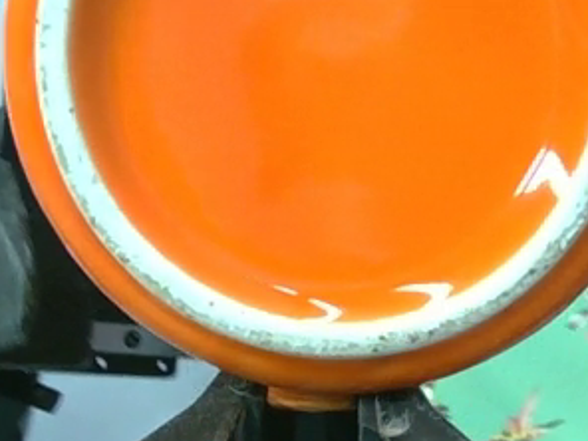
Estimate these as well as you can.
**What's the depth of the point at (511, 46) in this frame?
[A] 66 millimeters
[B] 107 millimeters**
B

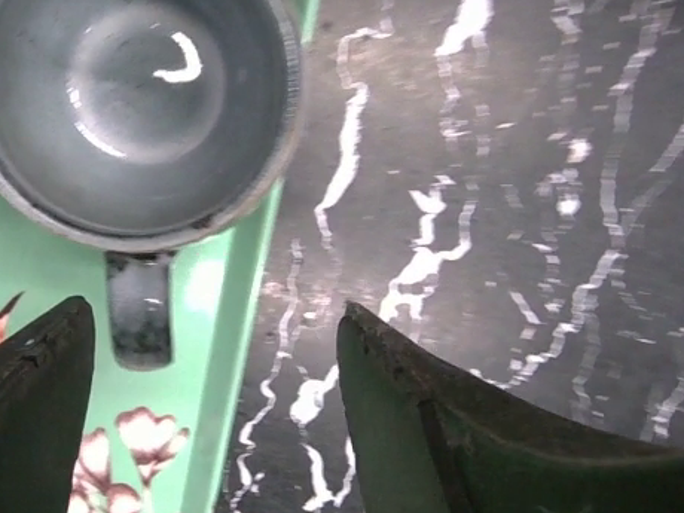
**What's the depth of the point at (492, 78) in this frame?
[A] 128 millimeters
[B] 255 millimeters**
B

